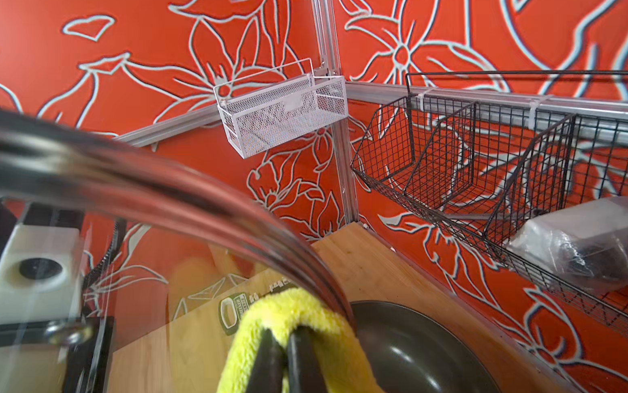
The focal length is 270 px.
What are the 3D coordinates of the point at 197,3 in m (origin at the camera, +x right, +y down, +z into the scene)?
(-0.241, -0.373, 0.512)

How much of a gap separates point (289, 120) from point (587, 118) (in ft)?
1.341

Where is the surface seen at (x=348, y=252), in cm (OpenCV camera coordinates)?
(9.0, 14.1, 78.3)

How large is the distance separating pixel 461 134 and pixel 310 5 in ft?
1.468

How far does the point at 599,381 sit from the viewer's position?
45.6 centimetres

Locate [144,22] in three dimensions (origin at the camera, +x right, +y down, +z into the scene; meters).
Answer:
(-0.334, -0.319, 0.480)

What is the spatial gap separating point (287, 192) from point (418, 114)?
0.405m

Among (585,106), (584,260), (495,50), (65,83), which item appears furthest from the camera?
(65,83)

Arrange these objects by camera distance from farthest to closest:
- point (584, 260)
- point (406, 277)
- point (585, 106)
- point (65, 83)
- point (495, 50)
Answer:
point (406, 277), point (65, 83), point (495, 50), point (585, 106), point (584, 260)

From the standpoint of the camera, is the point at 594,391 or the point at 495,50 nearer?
the point at 495,50

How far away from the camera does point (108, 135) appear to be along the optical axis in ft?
1.703

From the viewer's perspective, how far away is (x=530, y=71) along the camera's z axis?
1.063ft

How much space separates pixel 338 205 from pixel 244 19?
56.2 cm

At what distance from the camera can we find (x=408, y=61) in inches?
19.94

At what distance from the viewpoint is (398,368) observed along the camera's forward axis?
49.3cm

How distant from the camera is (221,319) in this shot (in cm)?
65.8

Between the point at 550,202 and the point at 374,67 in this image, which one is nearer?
the point at 550,202

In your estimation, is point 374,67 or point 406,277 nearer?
point 374,67

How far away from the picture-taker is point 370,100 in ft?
1.910

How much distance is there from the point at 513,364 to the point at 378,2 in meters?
0.636

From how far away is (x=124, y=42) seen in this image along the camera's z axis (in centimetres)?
47.6

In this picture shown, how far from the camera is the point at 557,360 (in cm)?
49.9

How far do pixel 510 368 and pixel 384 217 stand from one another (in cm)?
36.8
